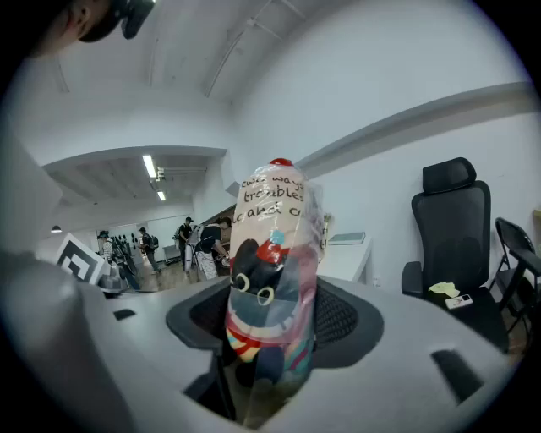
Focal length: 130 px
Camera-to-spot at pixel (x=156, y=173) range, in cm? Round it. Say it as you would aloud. two hundred sixty-eight centimetres
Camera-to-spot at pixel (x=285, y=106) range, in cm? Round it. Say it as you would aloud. one hundred one centimetres
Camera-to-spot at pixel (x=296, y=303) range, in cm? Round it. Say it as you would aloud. eight centimetres
